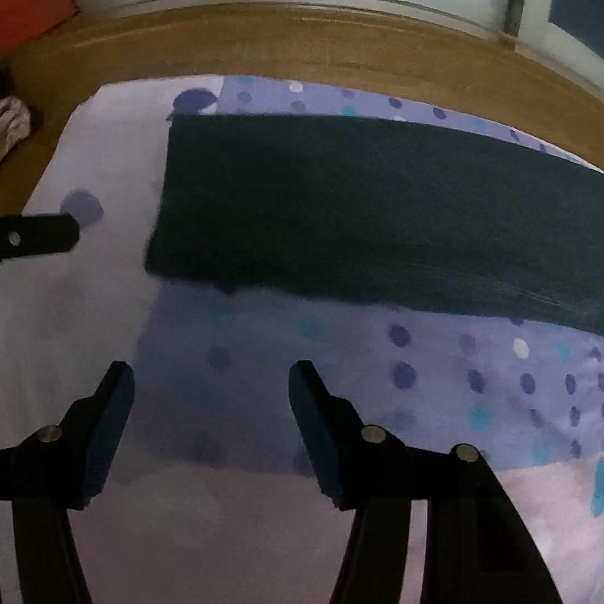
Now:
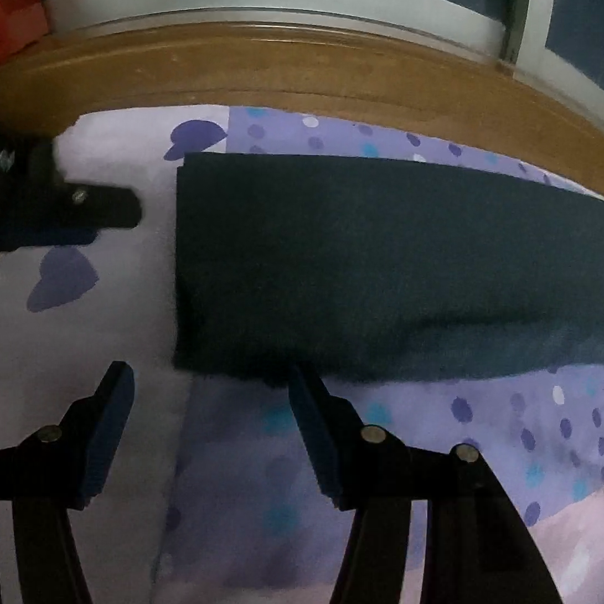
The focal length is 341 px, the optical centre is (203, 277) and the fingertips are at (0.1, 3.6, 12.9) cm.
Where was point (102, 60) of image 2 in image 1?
[121, 39]
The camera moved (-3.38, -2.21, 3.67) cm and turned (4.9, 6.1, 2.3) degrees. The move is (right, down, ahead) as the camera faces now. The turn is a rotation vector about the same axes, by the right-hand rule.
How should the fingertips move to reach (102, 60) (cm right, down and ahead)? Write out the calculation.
In image 1: (121, 39)
Lens distortion: too large to triangulate
Depth ≈ 20.2 cm
Right of the camera ≈ -7.3 cm
Down from the camera ≈ -15.7 cm
Offset = (right, down, depth) - fingertips = (-7.3, -15.7, 20.2) - (0.1, 3.6, 12.9) = (-7.4, -19.3, 7.3) cm
Is that point where the fingertips would close? no
